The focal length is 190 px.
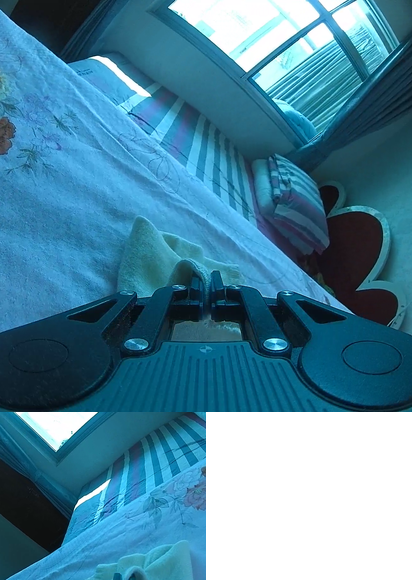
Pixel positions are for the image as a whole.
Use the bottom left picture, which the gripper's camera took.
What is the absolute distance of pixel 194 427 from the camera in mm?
1122

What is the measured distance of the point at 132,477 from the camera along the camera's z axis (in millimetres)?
1230

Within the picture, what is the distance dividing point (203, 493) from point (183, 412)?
5.279 feet

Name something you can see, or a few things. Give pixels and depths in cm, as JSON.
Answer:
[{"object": "striped sheet", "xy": [154, 463], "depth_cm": 114.0}]

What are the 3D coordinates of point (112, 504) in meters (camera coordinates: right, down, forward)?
(0.060, 0.054, 1.150)

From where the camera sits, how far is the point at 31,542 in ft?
8.649

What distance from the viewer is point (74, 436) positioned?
1.844 m

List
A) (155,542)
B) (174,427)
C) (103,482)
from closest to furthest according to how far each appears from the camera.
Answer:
1. (155,542)
2. (174,427)
3. (103,482)

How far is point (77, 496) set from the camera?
2.099 m

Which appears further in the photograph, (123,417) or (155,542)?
(123,417)

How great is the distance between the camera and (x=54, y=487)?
1964mm

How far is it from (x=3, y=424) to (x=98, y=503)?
1459mm

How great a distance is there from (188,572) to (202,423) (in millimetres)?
1249

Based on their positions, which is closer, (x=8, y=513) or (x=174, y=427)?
(x=174, y=427)

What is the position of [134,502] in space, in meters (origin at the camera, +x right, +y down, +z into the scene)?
(0.058, 0.012, 0.347)

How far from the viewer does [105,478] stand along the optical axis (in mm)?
1664

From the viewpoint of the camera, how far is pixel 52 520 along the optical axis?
2.330 meters

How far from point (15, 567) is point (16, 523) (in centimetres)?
62.1
